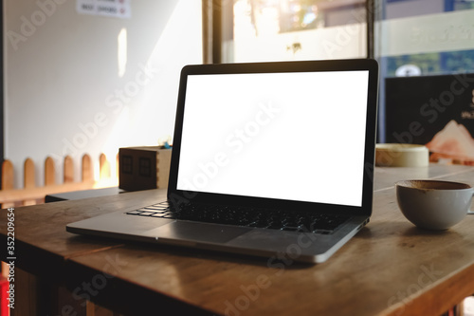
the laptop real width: 29.6cm
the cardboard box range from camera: 148.2cm
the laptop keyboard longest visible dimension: 27.0cm
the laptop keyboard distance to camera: 93.1cm
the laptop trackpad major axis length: 12.2cm
